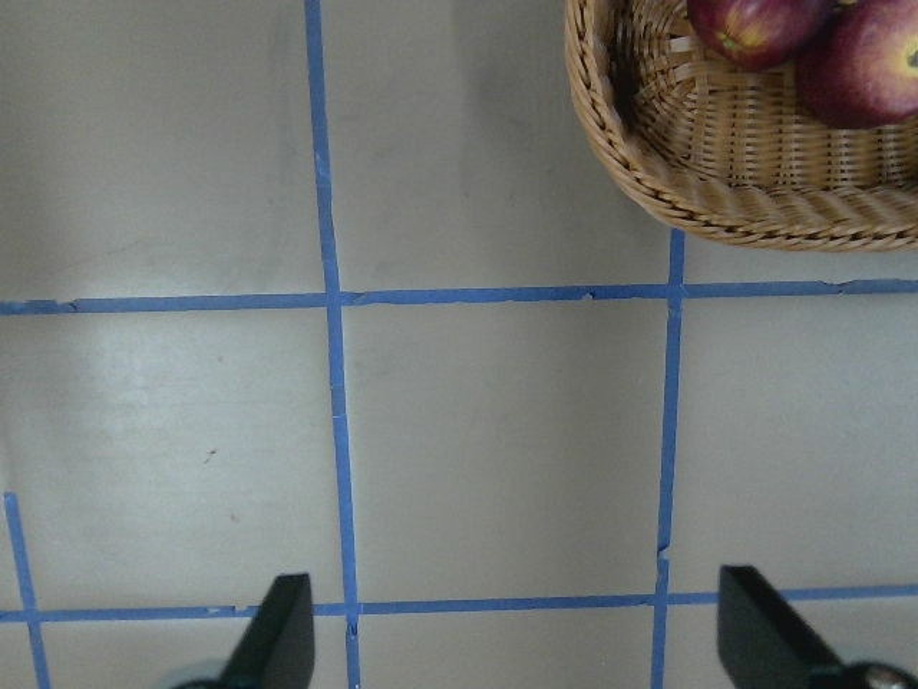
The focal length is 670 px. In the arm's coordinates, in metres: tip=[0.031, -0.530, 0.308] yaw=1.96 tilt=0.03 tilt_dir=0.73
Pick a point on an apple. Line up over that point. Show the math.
Apple: pixel (756, 35)
Spot straight below the gripper: (475, 363)
Gap right in the image ≈ 0.159 m
Gap up in the image ≈ 0.194 m
Image right, in the arm's axes = (cos(yaw), sin(yaw)) = (cos(1.96), sin(1.96)) = (-0.379, 0.925)
Image up, in the arm's axes = (-sin(yaw), cos(yaw)) = (-0.925, -0.379)
Move = gap right × image right + gap up × image up = 0.159 × (-0.379, 0.925) + 0.194 × (-0.925, -0.379) = (-0.240, 0.074) m
New position = tip + move = (0.031, -0.530) + (-0.240, 0.074) = (-0.209, -0.456) m
Distance to move = √((-0.240)² + 0.074²) = 0.251 m
Lined up already (within 0.02 m)? 0.251 ≥ 0.02, so no
